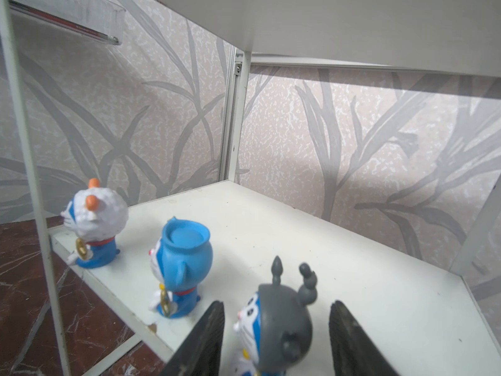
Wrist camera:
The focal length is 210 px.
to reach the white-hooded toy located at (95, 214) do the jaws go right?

no

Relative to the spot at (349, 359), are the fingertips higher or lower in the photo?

higher

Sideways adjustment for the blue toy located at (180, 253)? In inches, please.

left 1.6 in

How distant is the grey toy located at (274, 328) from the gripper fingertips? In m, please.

approximately 0.020 m

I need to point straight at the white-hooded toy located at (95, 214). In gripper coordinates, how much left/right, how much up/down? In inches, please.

left 3.7 in and up 1.0 in

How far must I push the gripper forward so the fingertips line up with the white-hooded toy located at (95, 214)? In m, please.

approximately 0.036 m

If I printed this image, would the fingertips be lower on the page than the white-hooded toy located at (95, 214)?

yes

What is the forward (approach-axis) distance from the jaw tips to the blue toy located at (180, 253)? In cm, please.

approximately 1.3 cm

